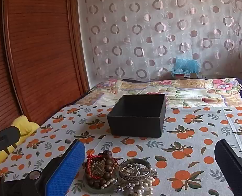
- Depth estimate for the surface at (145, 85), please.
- 1.55 m
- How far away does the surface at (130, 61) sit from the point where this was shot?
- 2.29 m
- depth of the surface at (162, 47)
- 2.07 m
